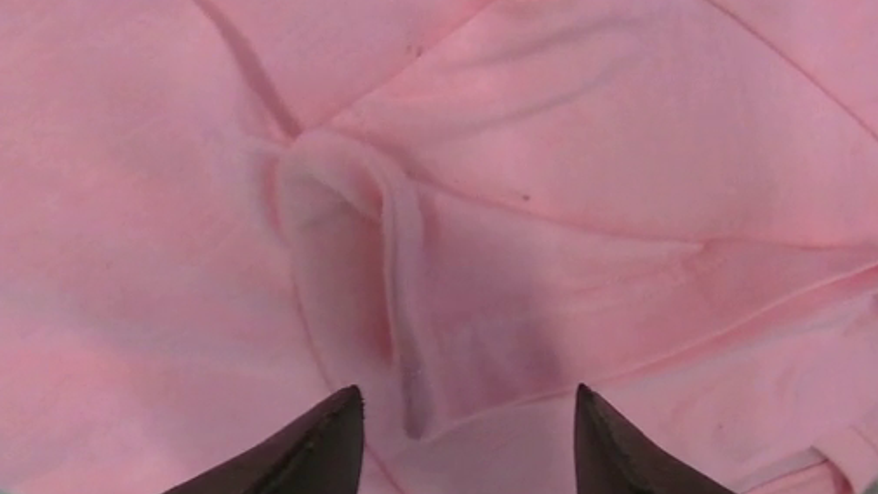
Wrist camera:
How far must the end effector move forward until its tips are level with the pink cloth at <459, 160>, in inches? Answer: 1.9 inches.
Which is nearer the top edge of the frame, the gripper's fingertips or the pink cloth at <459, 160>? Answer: The pink cloth at <459, 160>.
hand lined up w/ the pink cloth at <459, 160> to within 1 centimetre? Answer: no
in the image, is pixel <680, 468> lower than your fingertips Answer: Yes.
